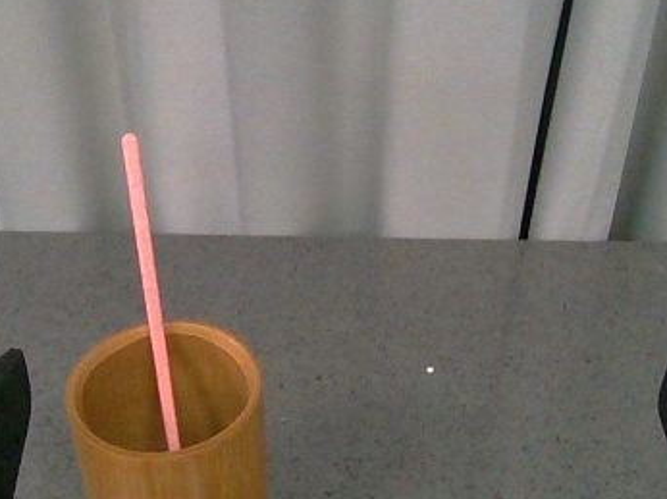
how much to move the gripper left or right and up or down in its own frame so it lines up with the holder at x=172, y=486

left 1.7 inches, down 6.7 inches

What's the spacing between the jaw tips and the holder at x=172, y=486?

roughly 8.4 inches

